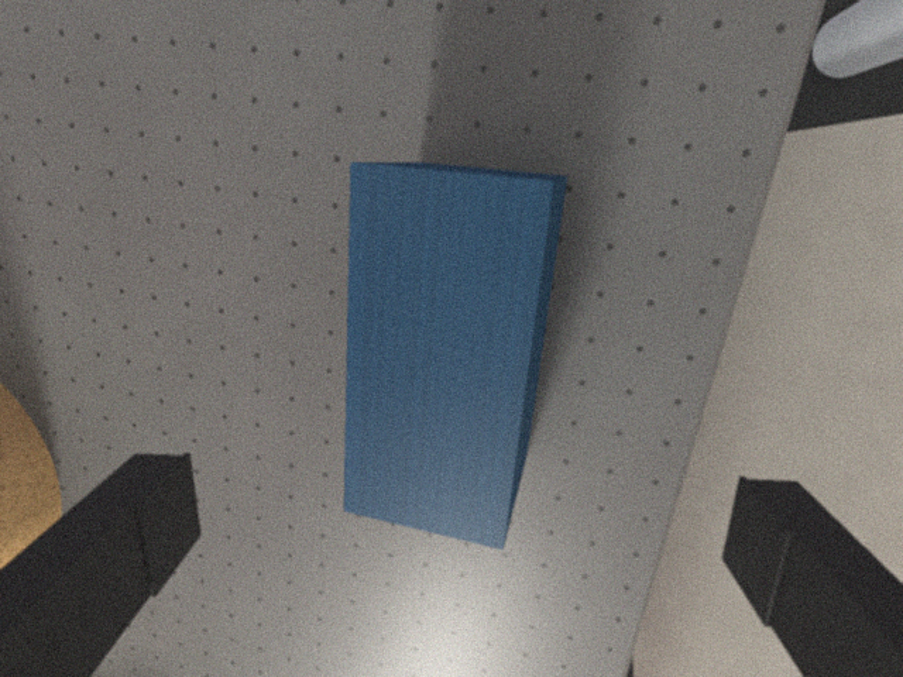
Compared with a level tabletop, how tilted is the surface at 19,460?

80°.

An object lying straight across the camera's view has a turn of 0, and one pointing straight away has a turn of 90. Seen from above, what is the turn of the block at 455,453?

85°.

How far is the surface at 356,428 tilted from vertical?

90°.

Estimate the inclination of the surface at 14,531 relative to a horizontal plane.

83°.

